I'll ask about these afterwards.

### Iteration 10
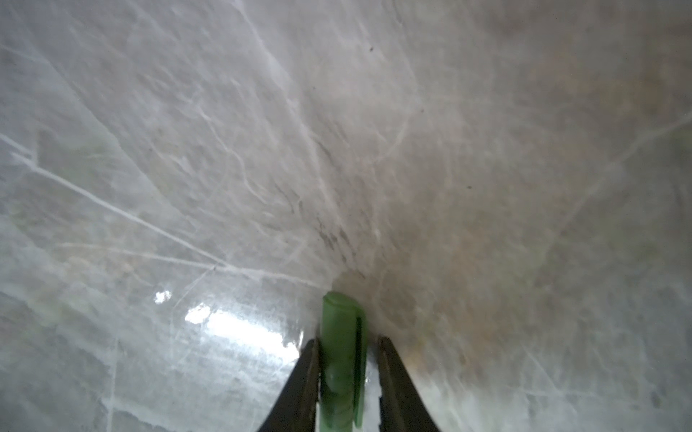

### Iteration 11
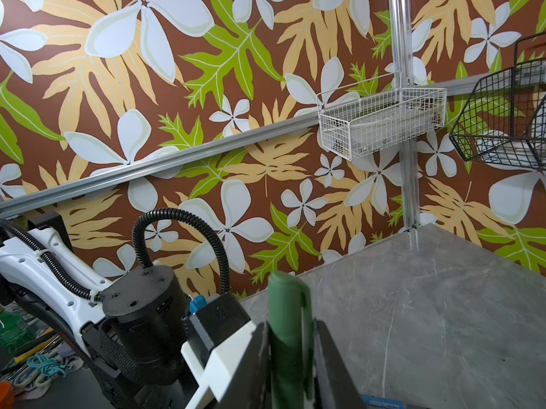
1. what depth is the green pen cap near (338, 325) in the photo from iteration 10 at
Looks like 9.0 cm.
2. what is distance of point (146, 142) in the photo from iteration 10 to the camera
Point (146, 142) in the photo from iteration 10 sits about 8.7 cm away.
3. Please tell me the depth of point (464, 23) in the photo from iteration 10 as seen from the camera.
Looks like 8.1 cm.
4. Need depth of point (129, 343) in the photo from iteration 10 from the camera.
Depth: 9.8 cm.
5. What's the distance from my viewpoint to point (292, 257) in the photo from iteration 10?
I'd say 9.2 cm.
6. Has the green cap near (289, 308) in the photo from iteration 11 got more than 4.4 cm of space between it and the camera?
Yes.
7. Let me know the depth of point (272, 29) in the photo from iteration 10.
I'd estimate 8.1 cm.
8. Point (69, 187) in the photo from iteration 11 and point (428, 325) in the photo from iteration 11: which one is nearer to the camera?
Point (428, 325) in the photo from iteration 11 is nearer.
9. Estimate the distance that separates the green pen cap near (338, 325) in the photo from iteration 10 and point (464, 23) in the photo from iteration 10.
Estimated: 10.7 cm.
